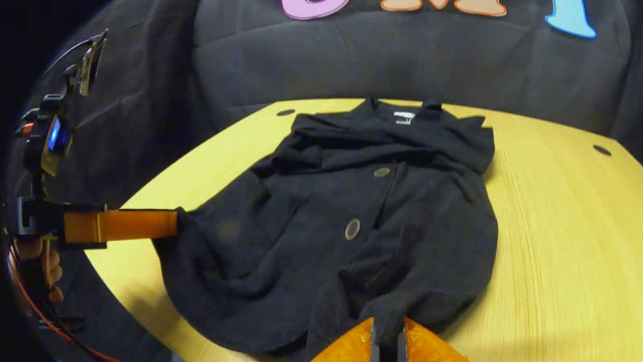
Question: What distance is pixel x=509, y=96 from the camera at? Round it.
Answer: Pixel x=509, y=96 sits 58cm from the camera.

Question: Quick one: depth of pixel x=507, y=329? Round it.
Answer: Measured from the camera, pixel x=507, y=329 is 12cm away.

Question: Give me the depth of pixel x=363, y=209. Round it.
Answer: The distance from the camera to pixel x=363, y=209 is 26cm.

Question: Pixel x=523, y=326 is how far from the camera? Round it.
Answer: The camera's distance to pixel x=523, y=326 comes out to 12cm.

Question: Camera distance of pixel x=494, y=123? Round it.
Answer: Along the camera's viewing axis, pixel x=494, y=123 is 48cm out.

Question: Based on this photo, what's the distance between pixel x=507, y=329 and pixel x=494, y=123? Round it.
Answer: A straight line from pixel x=507, y=329 to pixel x=494, y=123 would be 50cm long.

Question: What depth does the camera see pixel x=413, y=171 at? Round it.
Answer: The distance from the camera to pixel x=413, y=171 is 32cm.

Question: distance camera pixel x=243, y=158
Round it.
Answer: Relative to the camera, pixel x=243, y=158 sits at a depth of 47cm.

